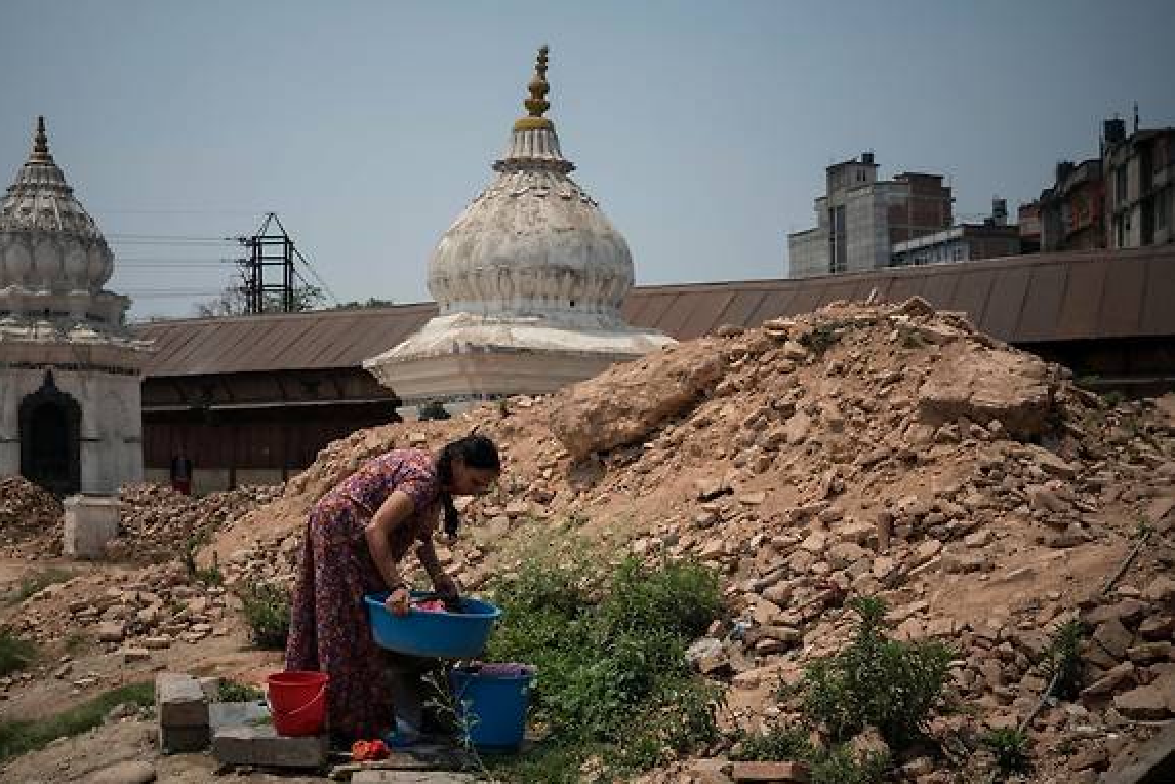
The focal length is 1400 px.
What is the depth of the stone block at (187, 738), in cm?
688.7
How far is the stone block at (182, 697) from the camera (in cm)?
689.1
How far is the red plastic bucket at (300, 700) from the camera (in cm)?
640.2
